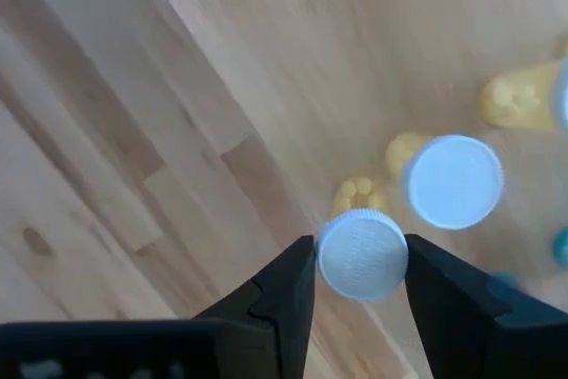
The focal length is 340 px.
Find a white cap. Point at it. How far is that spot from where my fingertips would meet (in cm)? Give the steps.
Where the fingertips would meet: at (365, 248), depth: about 10.9 cm
White cap: at (363, 253), depth: about 9.5 cm
Forward = object depth - fingertip depth = 9.5 - 10.9 = -1.4 cm
Right of the fingertips: about -0.2 cm
Down from the fingertips: about -0.1 cm
Total distance = sqrt(forward^2 + right^2 + down^2) = sqrt((-1.4)^2 + (-0.2)^2 + (-0.1)^2) = 1.4 cm
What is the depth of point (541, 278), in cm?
16.8
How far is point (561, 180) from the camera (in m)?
0.155
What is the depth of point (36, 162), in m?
0.300
